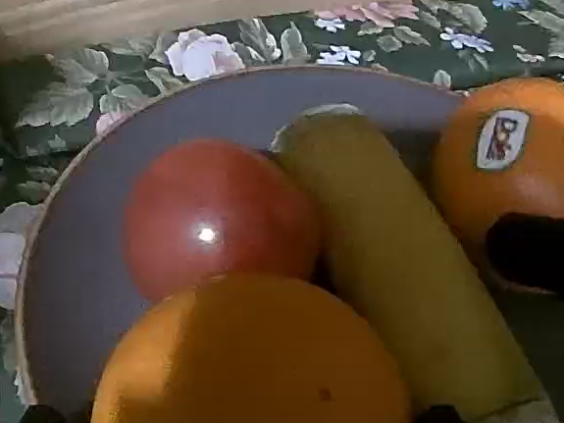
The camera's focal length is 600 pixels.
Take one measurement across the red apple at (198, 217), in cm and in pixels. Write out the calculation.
Real span ≈ 4.8 cm
Edges: (121, 229), (314, 201)
Apparent span = √((314 - 121)² + (229 - 201)²) = 195 px
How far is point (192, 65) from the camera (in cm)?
23.5
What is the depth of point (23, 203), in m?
0.207
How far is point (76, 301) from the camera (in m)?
0.153
